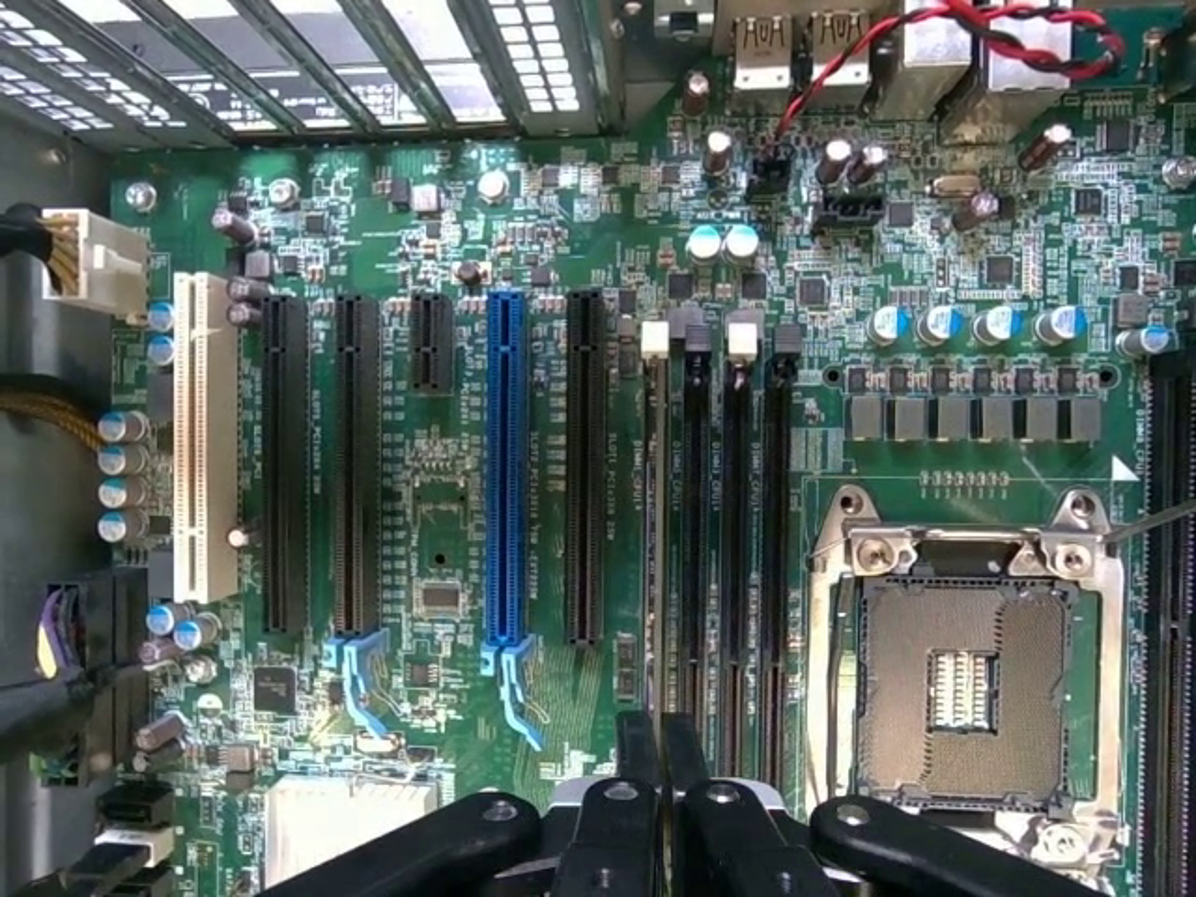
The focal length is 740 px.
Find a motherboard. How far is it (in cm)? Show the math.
Location: (512, 443)
Edge pixels: (101, 453), (1183, 453)
Apparent size = 1183 − 101 = 1082 px
True size ≈ 27.9 cm
Distance from the camera = focal length × true size / apparent size = 740 × 27.9 / 1082 = 19.1 cm
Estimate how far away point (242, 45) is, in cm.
15.3
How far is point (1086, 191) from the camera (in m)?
0.181
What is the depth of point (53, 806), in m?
0.197
